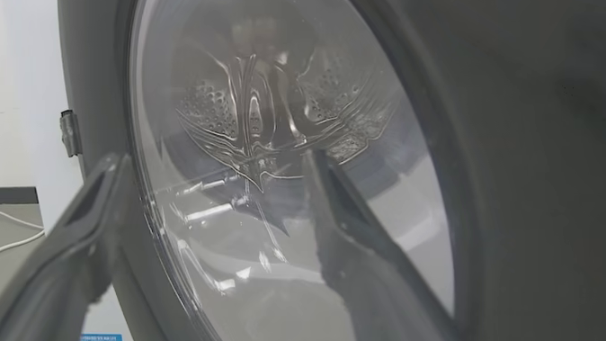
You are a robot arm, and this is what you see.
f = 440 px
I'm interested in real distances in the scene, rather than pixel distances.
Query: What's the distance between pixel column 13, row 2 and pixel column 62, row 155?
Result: It comes to 0.164 meters.
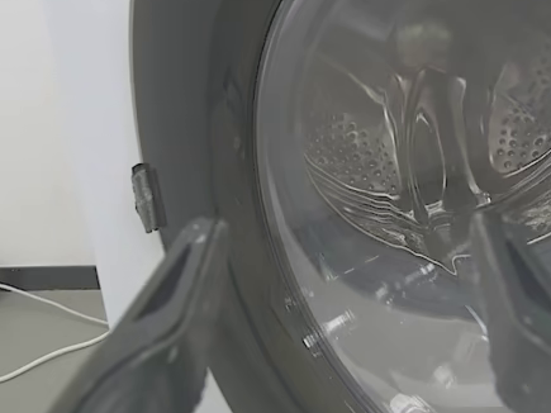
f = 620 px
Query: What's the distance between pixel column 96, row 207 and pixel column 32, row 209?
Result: It comes to 0.766 meters.
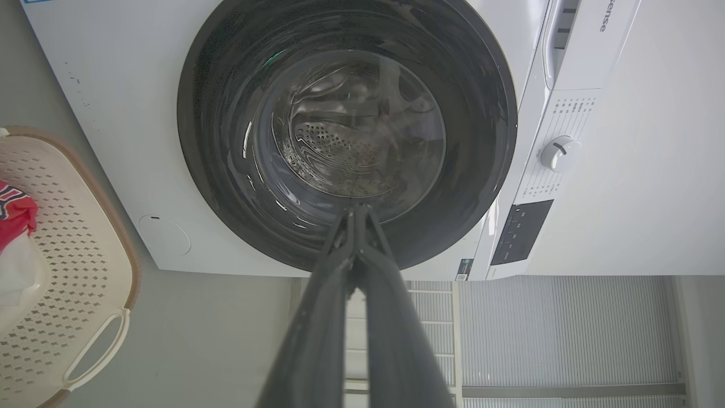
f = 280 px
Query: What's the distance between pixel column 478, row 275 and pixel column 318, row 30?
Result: It comes to 0.557 meters.
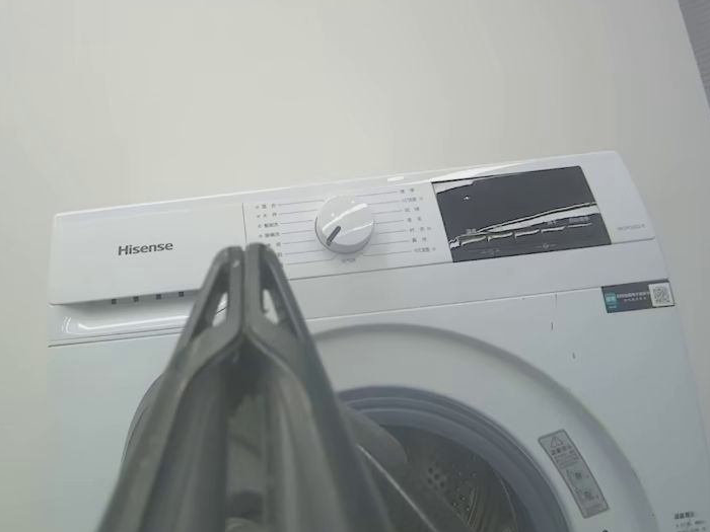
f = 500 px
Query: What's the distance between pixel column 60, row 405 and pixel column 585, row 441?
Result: It comes to 0.496 meters.
